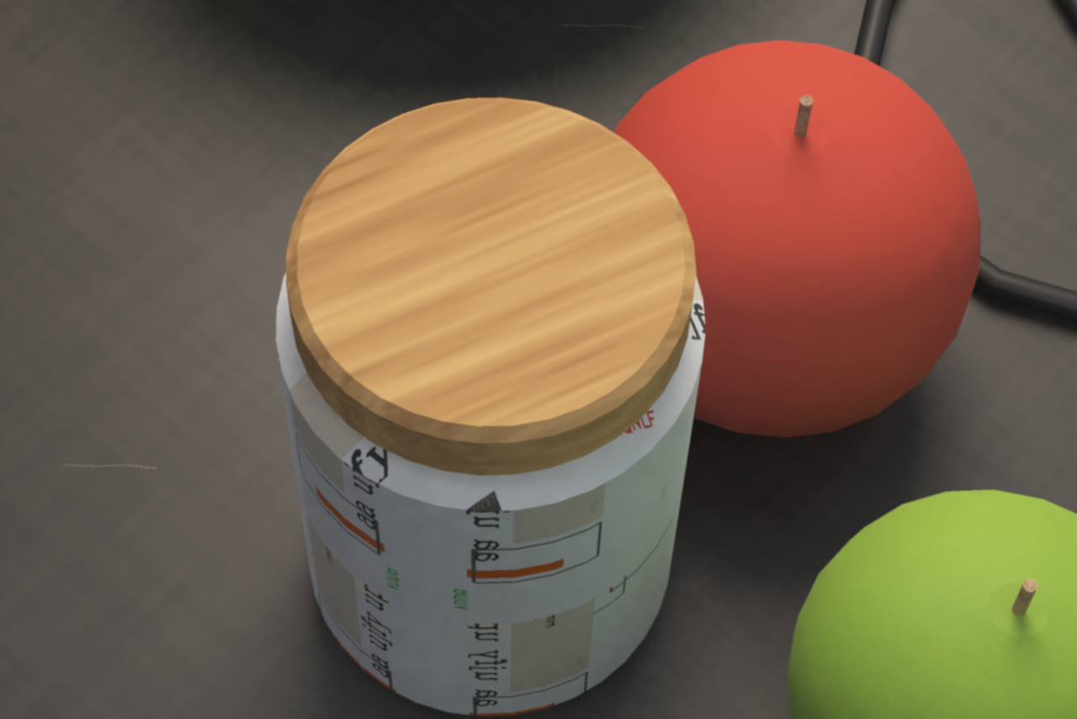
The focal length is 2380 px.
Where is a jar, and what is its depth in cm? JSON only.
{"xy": [490, 399], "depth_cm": 38.0}
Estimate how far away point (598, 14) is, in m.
0.567
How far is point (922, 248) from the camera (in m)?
0.458
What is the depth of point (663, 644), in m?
0.484
